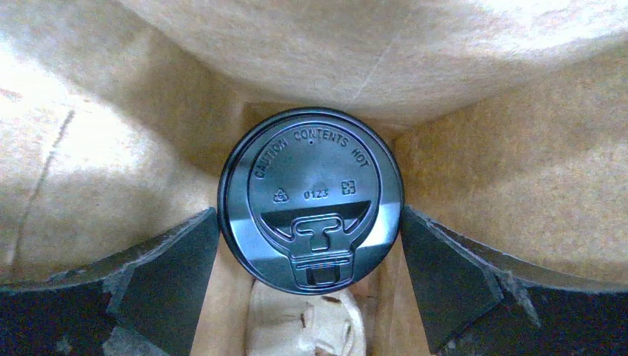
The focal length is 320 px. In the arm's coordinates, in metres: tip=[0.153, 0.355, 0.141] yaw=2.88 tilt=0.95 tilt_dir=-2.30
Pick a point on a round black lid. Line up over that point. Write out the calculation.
Round black lid: at (310, 189)
Going straight down, the gripper lands at: (309, 215)
Gap right in the image ≈ -0.003 m
Gap up in the image ≈ 0.013 m
Image right, in the arm's axes = (cos(yaw), sin(yaw)) = (cos(2.88), sin(2.88)) = (-0.966, 0.259)
Image up, in the arm's axes = (-sin(yaw), cos(yaw)) = (-0.259, -0.966)
Move = gap right × image right + gap up × image up = -0.003 × (-0.966, 0.259) + 0.013 × (-0.259, -0.966) = (0.000, -0.013) m
New position = tip + move = (0.153, 0.355) + (0.000, -0.013) = (0.153, 0.342) m
Distance to move = √(0.000² + (-0.013)²) = 0.013 m
Lined up already (within 0.02 m)? 0.013 < 0.02, so yes
